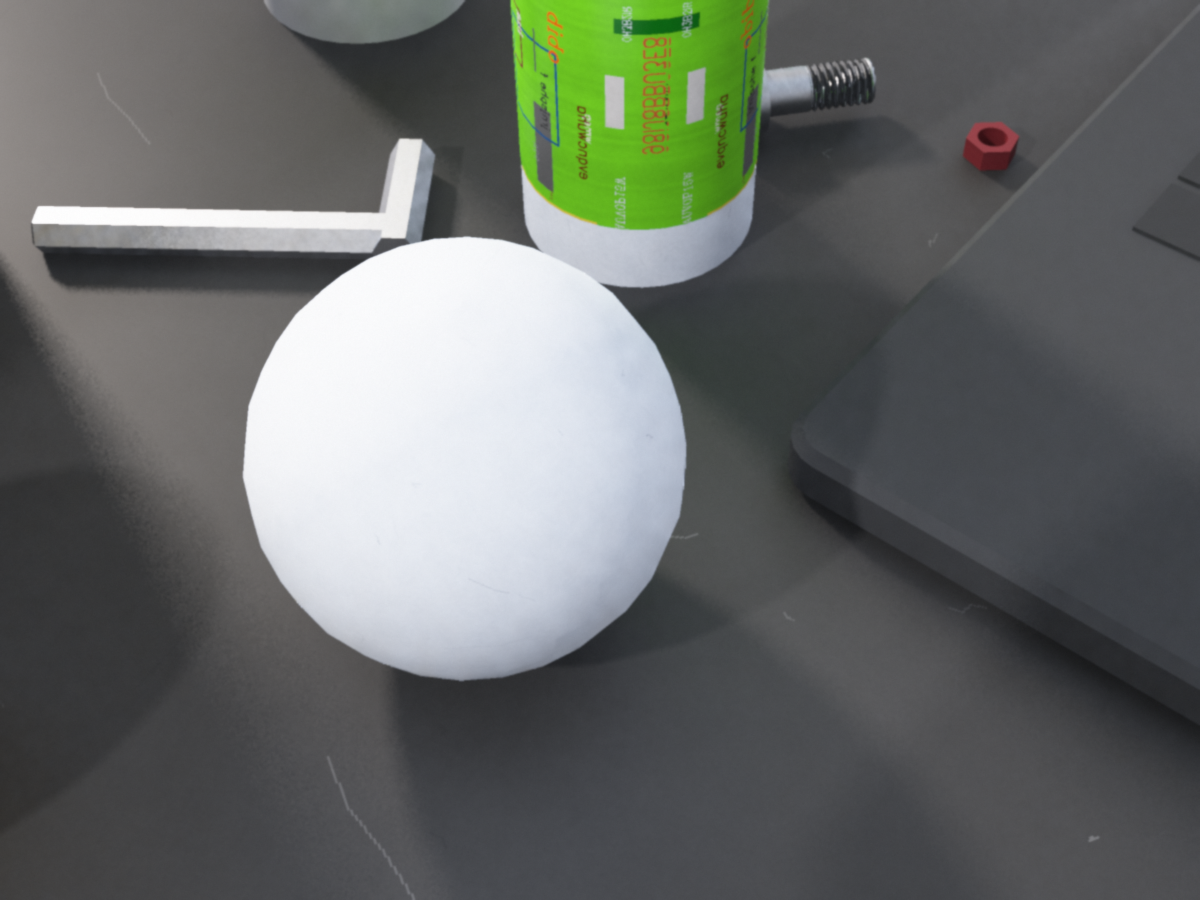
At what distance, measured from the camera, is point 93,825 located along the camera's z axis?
0.251 metres

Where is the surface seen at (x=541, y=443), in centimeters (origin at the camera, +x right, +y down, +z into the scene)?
(-0.8, -0.1, 22.2)

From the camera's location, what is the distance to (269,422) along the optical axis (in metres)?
0.233

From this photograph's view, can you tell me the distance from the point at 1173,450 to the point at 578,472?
114 mm

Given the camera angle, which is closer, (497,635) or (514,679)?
(497,635)

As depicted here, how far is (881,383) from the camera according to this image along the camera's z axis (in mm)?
292

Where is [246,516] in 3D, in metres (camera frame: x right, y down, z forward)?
(-0.062, 0.012, 0.289)

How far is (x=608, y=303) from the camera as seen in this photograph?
0.242 metres

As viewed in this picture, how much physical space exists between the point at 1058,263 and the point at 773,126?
7.5 cm

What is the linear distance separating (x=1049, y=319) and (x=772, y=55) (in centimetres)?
10.6

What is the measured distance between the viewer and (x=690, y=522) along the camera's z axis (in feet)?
0.943

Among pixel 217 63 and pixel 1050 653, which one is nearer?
pixel 1050 653

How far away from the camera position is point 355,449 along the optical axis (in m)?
0.222

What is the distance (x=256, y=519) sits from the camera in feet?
0.789

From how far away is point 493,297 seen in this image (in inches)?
9.03

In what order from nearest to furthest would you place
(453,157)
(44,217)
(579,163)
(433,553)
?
(433,553)
(579,163)
(44,217)
(453,157)

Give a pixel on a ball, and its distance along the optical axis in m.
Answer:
(464, 458), 0.220 m

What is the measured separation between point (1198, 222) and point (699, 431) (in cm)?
10.5
